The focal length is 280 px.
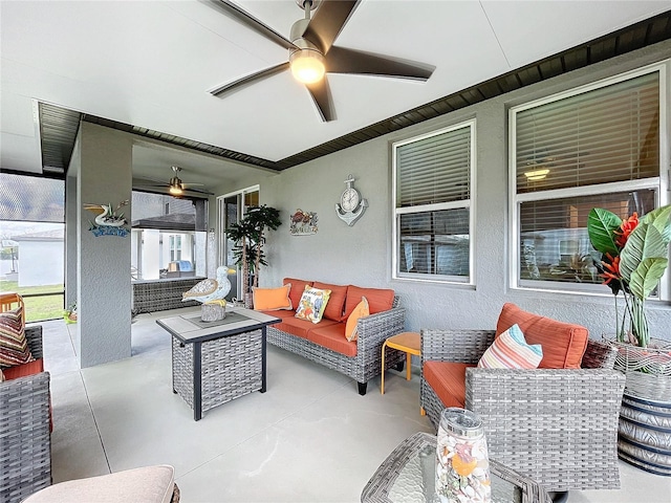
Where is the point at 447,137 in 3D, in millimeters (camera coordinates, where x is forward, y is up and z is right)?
(3244, 1305, 1281)

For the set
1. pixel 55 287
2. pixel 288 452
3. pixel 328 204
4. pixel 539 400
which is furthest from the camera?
pixel 55 287

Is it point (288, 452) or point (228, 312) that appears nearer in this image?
point (288, 452)

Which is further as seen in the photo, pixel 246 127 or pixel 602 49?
pixel 246 127

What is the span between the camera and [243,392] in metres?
2.58

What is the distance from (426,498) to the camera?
100 centimetres

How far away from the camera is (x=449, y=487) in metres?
0.90

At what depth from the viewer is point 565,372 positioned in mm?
1482

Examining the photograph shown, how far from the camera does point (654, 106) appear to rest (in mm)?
2133

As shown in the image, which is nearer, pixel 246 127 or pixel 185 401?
pixel 185 401

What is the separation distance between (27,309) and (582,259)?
859 centimetres

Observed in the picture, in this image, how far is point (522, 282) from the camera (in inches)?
106

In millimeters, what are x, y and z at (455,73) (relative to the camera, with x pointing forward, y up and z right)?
(2426, 1524, 1029)

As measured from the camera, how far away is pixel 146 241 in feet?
22.2

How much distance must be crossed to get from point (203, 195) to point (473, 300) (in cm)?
666

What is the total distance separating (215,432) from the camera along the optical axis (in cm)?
212

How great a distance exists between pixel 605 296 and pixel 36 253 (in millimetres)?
8553

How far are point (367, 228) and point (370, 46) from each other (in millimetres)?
2141

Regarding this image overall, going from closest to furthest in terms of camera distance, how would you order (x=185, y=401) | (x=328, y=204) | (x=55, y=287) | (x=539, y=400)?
1. (x=539, y=400)
2. (x=185, y=401)
3. (x=328, y=204)
4. (x=55, y=287)

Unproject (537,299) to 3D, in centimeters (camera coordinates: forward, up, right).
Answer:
(254, -43, 181)

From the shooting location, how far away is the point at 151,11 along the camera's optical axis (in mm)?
1762

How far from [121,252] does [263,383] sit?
8.34ft

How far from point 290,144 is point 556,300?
11.9 ft
